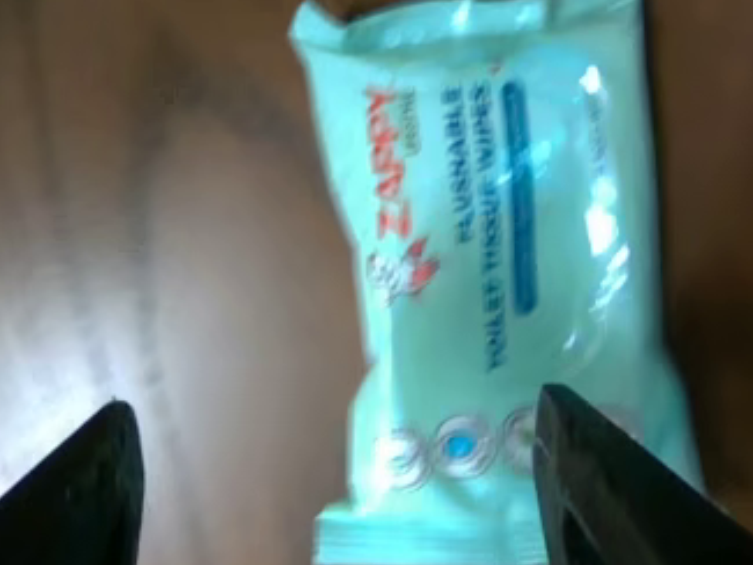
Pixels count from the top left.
<question>Report fingertip-to-packet range. Roughly is fine. Spell it out.</question>
<answer>ten centimetres</answer>
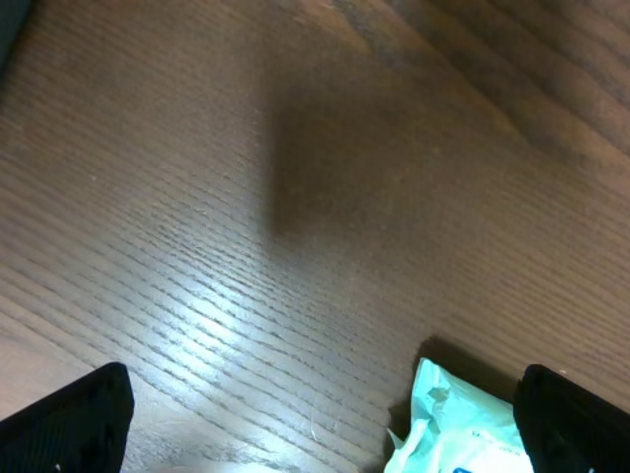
<question>Report fingertip-to-pale green plastic packet range. Roughly is fine. Spell it out.</question>
<answer>twelve centimetres</answer>
